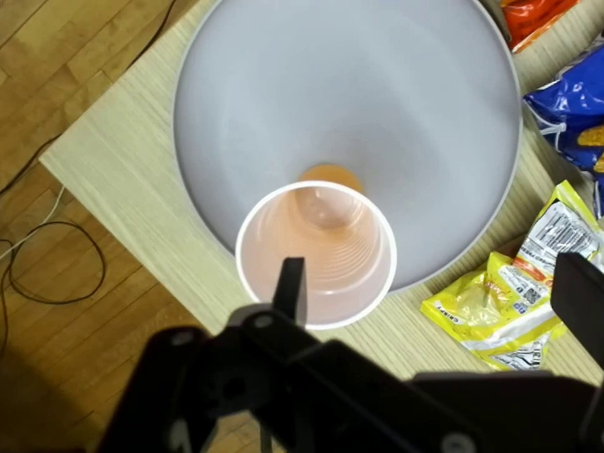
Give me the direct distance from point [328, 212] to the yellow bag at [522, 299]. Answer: Straight line: 165 mm.
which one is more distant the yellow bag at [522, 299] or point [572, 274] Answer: The yellow bag at [522, 299], I'd say.
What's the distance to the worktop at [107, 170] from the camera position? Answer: Looks like 384 mm.
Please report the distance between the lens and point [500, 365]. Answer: Estimated at 383 mm.
